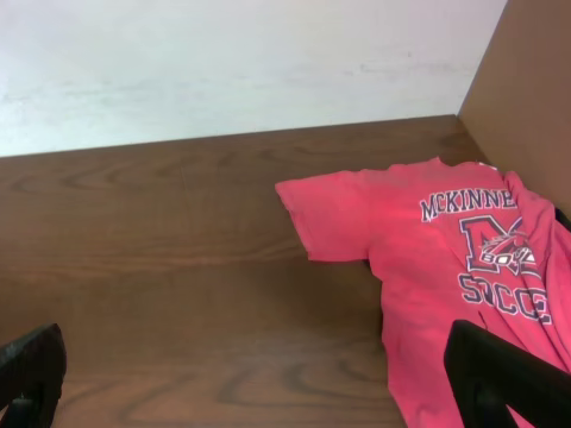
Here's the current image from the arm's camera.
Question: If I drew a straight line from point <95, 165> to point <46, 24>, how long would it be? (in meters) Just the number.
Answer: 0.287

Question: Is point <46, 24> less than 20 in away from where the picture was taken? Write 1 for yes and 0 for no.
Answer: 0

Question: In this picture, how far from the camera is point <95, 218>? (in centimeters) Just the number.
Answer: 71.9

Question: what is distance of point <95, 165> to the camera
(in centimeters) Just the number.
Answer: 81.4

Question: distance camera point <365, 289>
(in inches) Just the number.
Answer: 24.9

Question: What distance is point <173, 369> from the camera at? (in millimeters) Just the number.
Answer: 542

